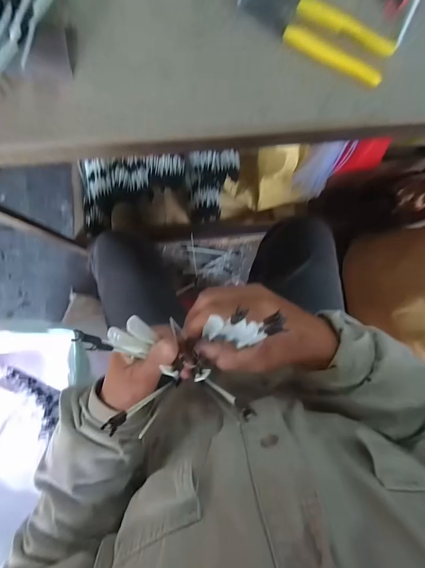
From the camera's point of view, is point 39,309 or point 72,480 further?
point 39,309

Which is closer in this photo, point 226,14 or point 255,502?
point 255,502

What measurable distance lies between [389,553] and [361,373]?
140 millimetres

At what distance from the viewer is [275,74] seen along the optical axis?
29.9 centimetres

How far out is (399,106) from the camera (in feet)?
0.985

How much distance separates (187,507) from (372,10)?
0.470 metres

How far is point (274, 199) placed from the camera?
90.4cm

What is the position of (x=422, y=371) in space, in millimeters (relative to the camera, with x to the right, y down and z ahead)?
(193, 80, 280)

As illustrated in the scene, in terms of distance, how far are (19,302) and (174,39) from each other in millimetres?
1047

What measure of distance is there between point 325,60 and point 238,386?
0.364 metres

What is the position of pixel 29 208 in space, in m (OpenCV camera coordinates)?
(-0.669, -0.276, 1.064)

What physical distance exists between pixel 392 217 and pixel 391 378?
37.89 inches

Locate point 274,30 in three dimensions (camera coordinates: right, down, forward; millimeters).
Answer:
(62, -253, 292)

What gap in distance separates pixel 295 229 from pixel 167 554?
1.643 ft

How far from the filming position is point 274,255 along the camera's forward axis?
1.925 feet

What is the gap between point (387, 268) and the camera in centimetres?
89.4

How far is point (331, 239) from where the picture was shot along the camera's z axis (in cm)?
56.8

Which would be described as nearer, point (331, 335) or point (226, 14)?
point (331, 335)

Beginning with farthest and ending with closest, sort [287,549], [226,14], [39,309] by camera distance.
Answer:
[39,309] → [226,14] → [287,549]

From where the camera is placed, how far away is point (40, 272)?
105.0 centimetres

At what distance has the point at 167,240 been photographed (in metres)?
0.998

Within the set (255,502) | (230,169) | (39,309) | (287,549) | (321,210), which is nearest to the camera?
(287,549)

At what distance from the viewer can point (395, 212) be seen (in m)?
1.029
